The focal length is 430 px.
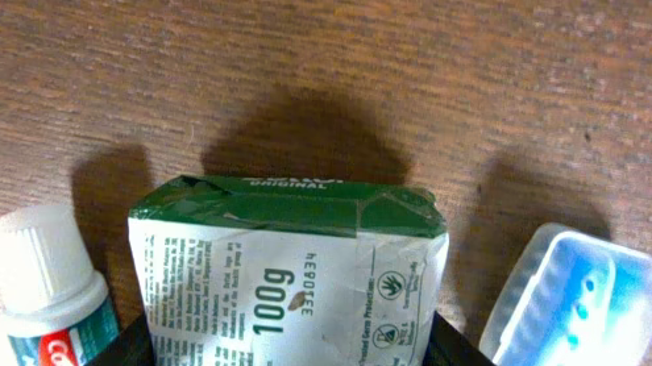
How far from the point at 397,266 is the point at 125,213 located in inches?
2.65

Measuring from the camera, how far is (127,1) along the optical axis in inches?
3.39

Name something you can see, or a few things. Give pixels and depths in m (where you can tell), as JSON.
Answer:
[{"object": "toothpaste tube", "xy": [54, 300], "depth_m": 0.082}, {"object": "clear cap", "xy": [573, 300]}, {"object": "green-and-white soap packet", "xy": [279, 287], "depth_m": 0.071}]

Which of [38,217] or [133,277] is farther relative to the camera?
[133,277]

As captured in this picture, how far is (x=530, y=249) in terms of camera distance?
0.092 meters

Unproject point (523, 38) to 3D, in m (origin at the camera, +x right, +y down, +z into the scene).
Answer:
(0.038, -0.028, 0.085)

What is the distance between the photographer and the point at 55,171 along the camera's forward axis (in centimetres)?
9.8

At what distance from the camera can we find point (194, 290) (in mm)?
71

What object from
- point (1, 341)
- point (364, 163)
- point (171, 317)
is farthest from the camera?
point (1, 341)

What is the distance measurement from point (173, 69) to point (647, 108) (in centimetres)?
9.6

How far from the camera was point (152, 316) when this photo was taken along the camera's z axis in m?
0.073

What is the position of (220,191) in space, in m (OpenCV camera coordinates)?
(-0.020, 0.002, 0.078)

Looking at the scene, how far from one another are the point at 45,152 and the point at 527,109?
108 mm

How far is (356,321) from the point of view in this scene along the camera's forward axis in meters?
0.072

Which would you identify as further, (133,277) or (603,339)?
(133,277)

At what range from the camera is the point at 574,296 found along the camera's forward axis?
0.267 ft

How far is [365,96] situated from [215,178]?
35 millimetres

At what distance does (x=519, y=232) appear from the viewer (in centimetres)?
9.6
